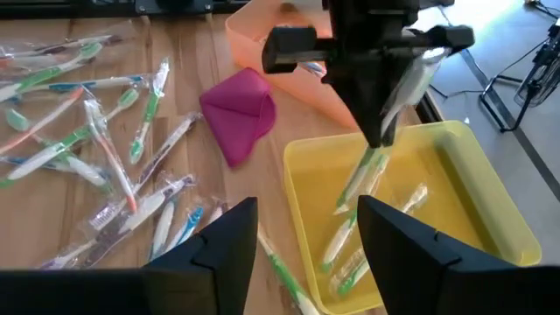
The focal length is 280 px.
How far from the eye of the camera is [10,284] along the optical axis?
3.4 cm

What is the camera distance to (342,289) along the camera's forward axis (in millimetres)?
308

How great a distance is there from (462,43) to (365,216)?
0.210m

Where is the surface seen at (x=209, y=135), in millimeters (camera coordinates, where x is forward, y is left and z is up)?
(394, 106, 31)

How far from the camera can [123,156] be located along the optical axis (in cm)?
36.3

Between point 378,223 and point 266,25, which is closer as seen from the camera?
point 378,223

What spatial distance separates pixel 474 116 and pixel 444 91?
22.7 cm

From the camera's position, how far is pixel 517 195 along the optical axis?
4.591 feet

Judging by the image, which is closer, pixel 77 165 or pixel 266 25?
pixel 77 165

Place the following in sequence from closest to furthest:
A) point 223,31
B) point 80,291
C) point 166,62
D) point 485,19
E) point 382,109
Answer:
point 80,291 → point 382,109 → point 166,62 → point 223,31 → point 485,19

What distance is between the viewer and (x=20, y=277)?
1.33 inches

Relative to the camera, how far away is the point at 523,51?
6.518ft

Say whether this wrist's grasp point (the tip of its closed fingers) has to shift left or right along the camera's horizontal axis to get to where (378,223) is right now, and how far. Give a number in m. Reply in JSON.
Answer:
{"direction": "right", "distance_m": 0.018}

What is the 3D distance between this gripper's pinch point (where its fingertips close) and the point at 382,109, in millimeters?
156

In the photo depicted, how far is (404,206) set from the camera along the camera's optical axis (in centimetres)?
36.9

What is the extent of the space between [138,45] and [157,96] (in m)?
0.115

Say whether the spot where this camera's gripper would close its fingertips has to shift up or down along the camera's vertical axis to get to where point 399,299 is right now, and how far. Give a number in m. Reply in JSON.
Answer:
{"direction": "down", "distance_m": 0.020}

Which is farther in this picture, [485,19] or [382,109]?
[485,19]

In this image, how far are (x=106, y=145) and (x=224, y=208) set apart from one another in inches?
6.72

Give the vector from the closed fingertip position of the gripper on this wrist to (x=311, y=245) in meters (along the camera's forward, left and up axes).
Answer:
(0.229, -0.020, -0.087)

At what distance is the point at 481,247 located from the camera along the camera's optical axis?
1.163 ft

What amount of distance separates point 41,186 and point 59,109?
0.356ft

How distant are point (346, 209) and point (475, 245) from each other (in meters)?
0.168

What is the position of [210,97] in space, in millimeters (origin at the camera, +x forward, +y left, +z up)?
(404, 107, 85)

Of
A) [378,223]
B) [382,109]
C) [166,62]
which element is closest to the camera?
[378,223]

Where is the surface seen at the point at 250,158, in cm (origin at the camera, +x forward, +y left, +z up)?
(38.5, 4.7, -0.2)

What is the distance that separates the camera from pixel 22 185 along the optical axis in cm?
33.0
